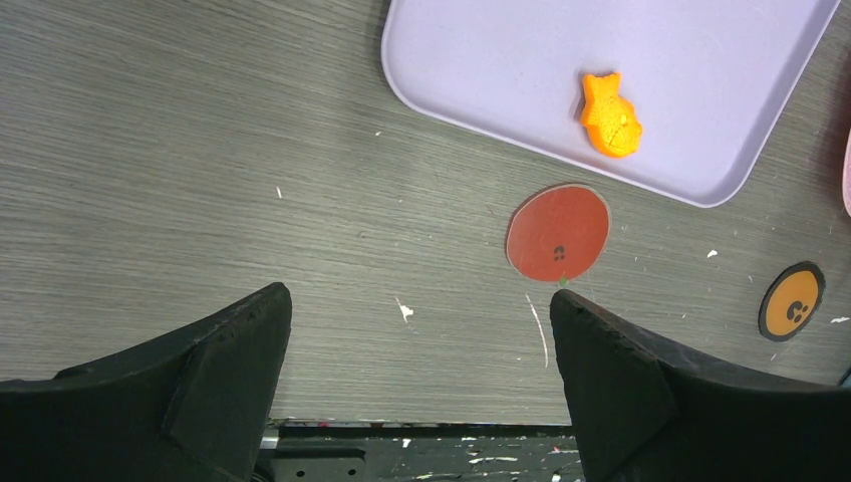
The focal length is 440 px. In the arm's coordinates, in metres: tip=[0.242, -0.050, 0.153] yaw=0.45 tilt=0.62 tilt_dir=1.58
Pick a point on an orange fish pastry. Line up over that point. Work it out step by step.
Orange fish pastry: pixel (609, 113)
Where the gripper would land: (355, 205)
Gap right in the image ≈ 0.166 m
Gap up in the image ≈ 0.056 m
Image right, in the arm's axes = (cos(yaw), sin(yaw)) = (cos(0.45), sin(0.45)) = (0.900, 0.435)
Image up, in the arm's axes = (-sin(yaw), cos(yaw)) = (-0.435, 0.900)
Move = gap right · image right + gap up · image up = 0.166 · (0.900, 0.435) + 0.056 · (-0.435, 0.900) = (0.125, 0.123) m
Goal = tip + move = (0.242, -0.050) + (0.125, 0.123) = (0.367, 0.073) m
Length of the move = √(0.125² + 0.123²) = 0.175 m
Lined up before moving (within 0.02 m)? 0.175 ≥ 0.02, so no
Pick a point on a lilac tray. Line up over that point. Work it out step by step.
Lilac tray: pixel (482, 60)
Where the gripper would land: (355, 205)
Gap right in the image ≈ 0.081 m
Gap up in the image ≈ 0.087 m
Image right, in the arm's axes = (cos(yaw), sin(yaw)) = (cos(0.45), sin(0.45)) = (0.900, 0.435)
Image up, in the arm's axes = (-sin(yaw), cos(yaw)) = (-0.435, 0.900)
Move = gap right · image right + gap up · image up = 0.081 · (0.900, 0.435) + 0.087 · (-0.435, 0.900) = (0.035, 0.114) m
Goal = tip + move = (0.242, -0.050) + (0.035, 0.114) = (0.277, 0.064) m
Length of the move = √(0.035² + 0.114²) = 0.119 m
Lined up before moving (within 0.02 m)? 0.119 ≥ 0.02, so no
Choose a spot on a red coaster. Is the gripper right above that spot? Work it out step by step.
Red coaster: pixel (558, 233)
Where the gripper would land: (355, 205)
Gap right in the image ≈ 0.152 m
Gap up in the image ≈ -0.031 m
Image right, in the arm's axes = (cos(yaw), sin(yaw)) = (cos(0.45), sin(0.45)) = (0.900, 0.435)
Image up, in the arm's axes = (-sin(yaw), cos(yaw)) = (-0.435, 0.900)
Move = gap right · image right + gap up · image up = 0.152 · (0.900, 0.435) + (-0.031) · (-0.435, 0.900) = (0.150, 0.038) m
Goal = tip + move = (0.242, -0.050) + (0.150, 0.038) = (0.392, -0.012) m
Length of the move = √(0.150² + 0.038²) = 0.155 m
Lined up (within 0.02 m)? 0.155 ≥ 0.02, so no
